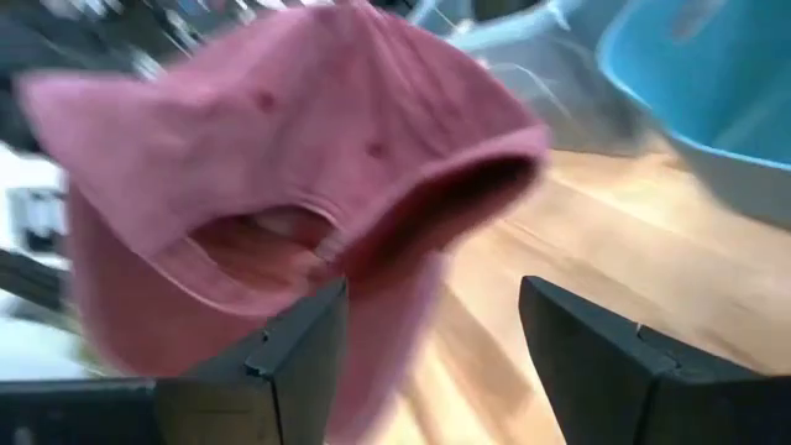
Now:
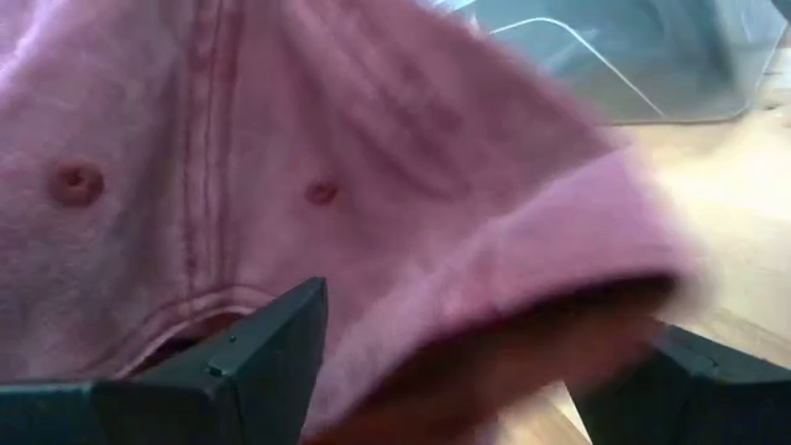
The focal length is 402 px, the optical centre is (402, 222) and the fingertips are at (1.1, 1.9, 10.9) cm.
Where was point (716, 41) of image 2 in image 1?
[620, 103]
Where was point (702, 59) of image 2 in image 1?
[614, 114]
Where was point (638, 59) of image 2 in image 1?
[577, 105]
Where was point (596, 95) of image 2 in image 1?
[552, 125]
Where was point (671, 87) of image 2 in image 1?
[597, 128]
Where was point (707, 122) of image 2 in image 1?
[618, 156]
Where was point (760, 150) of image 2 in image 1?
[644, 178]
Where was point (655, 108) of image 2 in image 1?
[588, 141]
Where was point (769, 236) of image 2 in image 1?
[635, 229]
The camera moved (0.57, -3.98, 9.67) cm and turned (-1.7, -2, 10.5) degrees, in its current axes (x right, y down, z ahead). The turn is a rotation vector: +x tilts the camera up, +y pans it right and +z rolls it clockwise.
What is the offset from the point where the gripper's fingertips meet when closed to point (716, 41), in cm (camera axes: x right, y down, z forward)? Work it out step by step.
Same point in image 1: (620, 103)
Lens distortion: small
With the camera's turn undone = (620, 103) rotated by (1.7, 2, -10.5) degrees = (613, 47)
Disparity in x = 613 - 716 = -103 px
Pixels from centre = 613 - 402 = 211 px
Depth = (focal length × move right - pixels from centre × move ahead) / disparity = (402 × 0.57 - 211 × 9.67) / (-103) = (229.14 - 2040.37) / (-103) = -1811.23 / (-103) = 17.6 cm
Right of the camera ≈ 13.9 cm
Down from the camera ≈ -8.1 cm
Offset = (right, down, depth) - fingertips = (13.9, -8.1, 17.6) - (1.1, 1.9, 10.9) = (12.8, -10.0, 6.7) cm
Between the fingers? no
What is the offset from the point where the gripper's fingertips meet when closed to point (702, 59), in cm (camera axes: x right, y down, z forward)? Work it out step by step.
Same point in image 1: (614, 114)
Lens distortion: small
With the camera's turn undone = (614, 114) rotated by (1.7, 2, -10.5) degrees = (609, 60)
Disparity in x = 609 - 702 = -93 px
Pixels from centre = 609 - 402 = 207 px
Depth = (focal length × move right - pixels from centre × move ahead) / disparity = (402 × 0.57 - 207 × 9.67) / (-93) = (229.14 - 2001.69) / (-93) = -1772.55 / (-93) = 19.1 cm
Right of the camera ≈ 14.5 cm
Down from the camera ≈ -7.8 cm
Offset = (right, down, depth) - fingertips = (14.5, -7.8, 19.1) - (1.1, 1.9, 10.9) = (13.4, -9.7, 8.2) cm
Between the fingers? no
